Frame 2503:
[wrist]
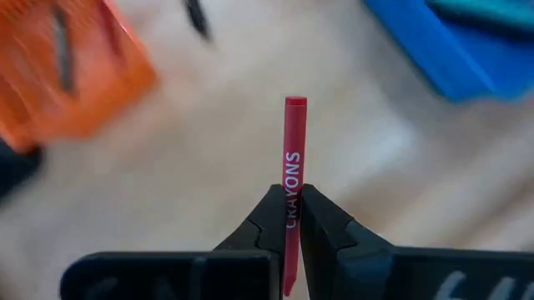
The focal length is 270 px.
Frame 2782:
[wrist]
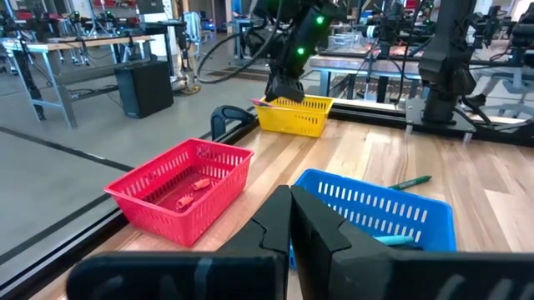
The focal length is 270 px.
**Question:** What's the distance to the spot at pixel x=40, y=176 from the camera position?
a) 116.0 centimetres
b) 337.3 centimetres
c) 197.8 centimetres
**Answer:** c

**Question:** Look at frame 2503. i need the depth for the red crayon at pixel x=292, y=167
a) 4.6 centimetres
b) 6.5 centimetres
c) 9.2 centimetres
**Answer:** c

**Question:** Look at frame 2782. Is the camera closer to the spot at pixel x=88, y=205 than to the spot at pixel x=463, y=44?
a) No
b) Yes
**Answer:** a

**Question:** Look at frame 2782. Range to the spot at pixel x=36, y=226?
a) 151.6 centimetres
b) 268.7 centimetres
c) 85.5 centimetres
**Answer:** a

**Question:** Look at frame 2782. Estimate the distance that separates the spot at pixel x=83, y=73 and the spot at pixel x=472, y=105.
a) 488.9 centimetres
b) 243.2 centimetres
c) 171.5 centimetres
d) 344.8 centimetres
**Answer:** d

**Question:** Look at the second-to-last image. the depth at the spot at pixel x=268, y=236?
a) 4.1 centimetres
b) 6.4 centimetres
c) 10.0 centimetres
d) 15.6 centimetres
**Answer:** b

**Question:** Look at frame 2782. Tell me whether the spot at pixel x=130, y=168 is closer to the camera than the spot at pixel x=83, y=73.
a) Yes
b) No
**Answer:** a

